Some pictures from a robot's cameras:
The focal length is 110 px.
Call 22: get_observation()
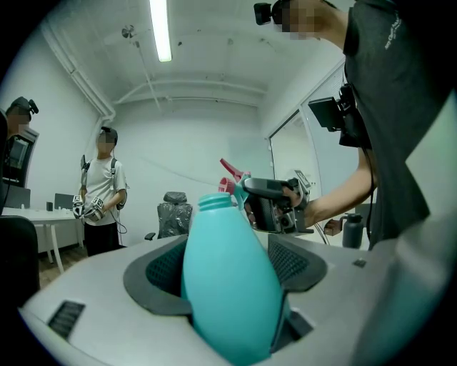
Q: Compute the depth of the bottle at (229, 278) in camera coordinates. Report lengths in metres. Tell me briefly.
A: About 0.04 meters from the camera.
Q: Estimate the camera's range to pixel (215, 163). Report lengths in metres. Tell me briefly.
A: Looks like 2.15 meters.
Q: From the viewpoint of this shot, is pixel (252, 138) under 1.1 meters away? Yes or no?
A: no
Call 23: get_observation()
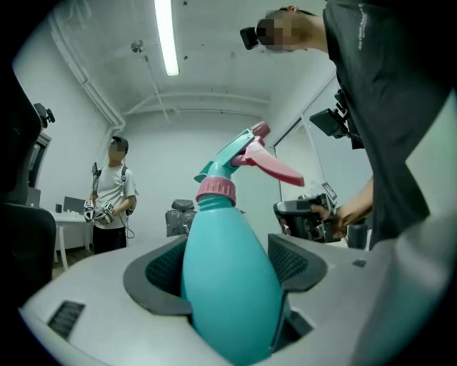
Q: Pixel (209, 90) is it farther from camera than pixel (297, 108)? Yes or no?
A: yes
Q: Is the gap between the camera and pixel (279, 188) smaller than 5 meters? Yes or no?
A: yes
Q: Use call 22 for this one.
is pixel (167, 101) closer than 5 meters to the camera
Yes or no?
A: yes
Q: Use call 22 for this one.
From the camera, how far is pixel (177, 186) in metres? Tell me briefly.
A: 1.94 meters from the camera.
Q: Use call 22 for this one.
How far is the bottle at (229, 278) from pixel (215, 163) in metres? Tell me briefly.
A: roughly 2.17 meters
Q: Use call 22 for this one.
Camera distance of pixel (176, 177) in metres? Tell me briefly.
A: Approximately 1.97 meters.
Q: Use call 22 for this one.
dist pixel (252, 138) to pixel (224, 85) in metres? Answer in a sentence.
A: They're about 1.55 meters apart.
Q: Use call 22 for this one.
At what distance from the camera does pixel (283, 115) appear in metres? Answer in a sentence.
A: Pixel (283, 115) sits about 1.72 meters away.
